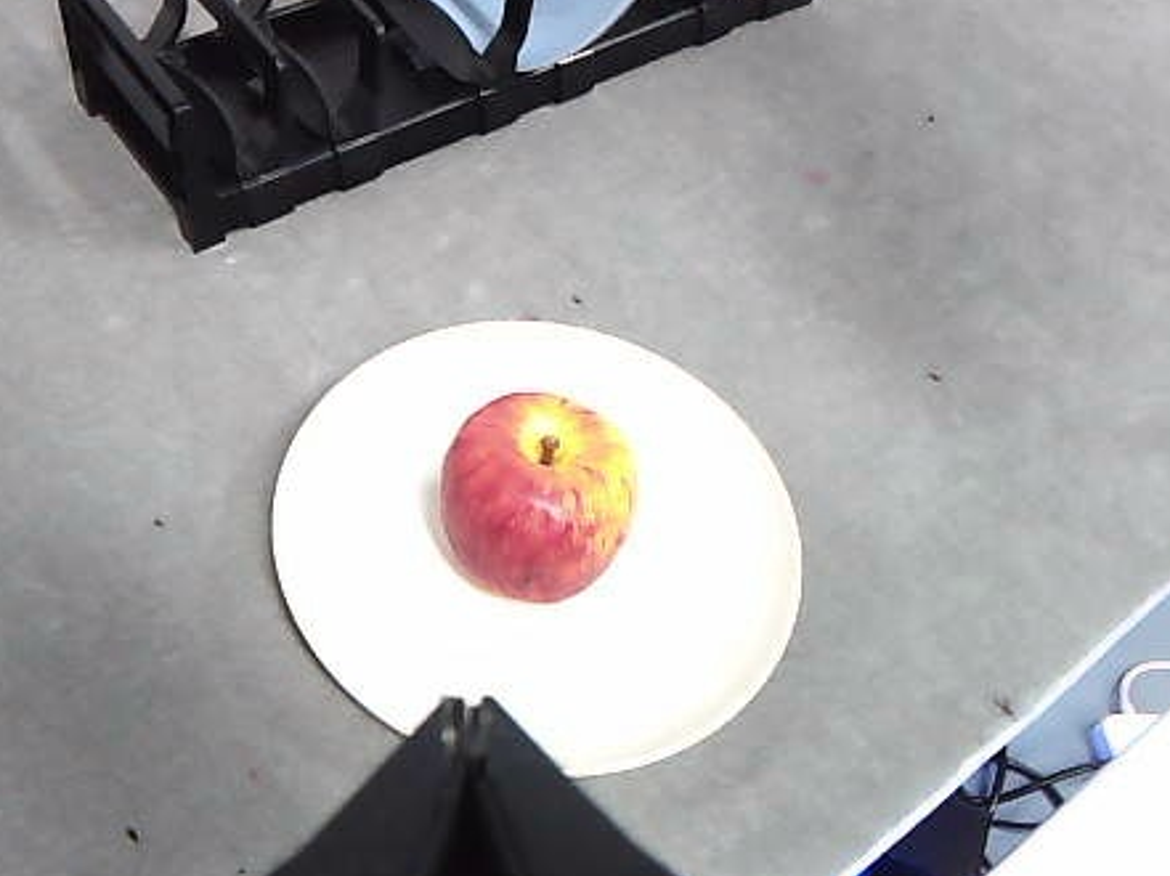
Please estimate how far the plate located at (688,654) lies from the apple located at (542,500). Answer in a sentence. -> They're about 84 mm apart.
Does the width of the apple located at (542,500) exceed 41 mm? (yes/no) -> yes
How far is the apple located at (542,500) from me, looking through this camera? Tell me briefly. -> Roughly 432 mm.
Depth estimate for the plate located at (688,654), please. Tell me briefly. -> 454 mm.
